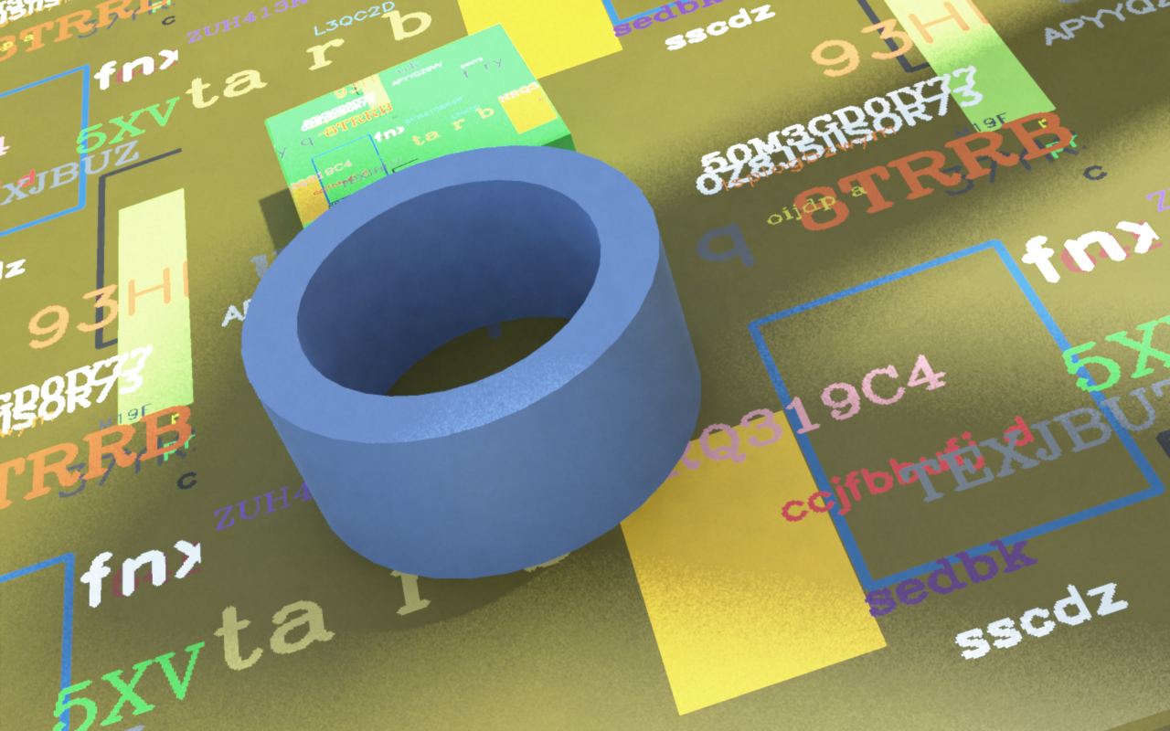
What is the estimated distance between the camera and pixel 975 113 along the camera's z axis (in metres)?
0.475

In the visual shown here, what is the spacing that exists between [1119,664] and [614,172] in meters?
0.167

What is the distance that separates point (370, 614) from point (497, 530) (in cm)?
3.9

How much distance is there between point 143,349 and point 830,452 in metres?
0.213

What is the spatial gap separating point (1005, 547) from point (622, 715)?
0.091m

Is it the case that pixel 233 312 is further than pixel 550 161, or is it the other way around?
pixel 233 312

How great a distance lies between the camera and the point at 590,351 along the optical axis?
373 mm

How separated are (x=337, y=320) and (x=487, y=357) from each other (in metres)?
0.045

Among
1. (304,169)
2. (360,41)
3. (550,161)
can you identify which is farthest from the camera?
(360,41)

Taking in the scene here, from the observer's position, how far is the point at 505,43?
515mm

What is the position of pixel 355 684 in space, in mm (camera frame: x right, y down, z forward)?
(-52, 73, 385)

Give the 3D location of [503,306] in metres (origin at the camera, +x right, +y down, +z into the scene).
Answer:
(-0.022, -0.016, 0.459)

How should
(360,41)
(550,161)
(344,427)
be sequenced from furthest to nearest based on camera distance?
(360,41) > (550,161) > (344,427)

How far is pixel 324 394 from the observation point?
38.5cm

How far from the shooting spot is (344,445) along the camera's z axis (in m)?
0.374

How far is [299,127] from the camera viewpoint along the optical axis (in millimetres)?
511

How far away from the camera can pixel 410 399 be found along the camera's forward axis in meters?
0.376

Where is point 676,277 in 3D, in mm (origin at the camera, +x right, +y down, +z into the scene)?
(25, -24, 458)

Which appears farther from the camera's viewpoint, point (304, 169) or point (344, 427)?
point (304, 169)

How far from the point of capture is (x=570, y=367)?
0.370 metres

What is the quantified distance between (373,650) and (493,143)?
158 millimetres

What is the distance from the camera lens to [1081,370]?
39.7 centimetres

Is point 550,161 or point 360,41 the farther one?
point 360,41
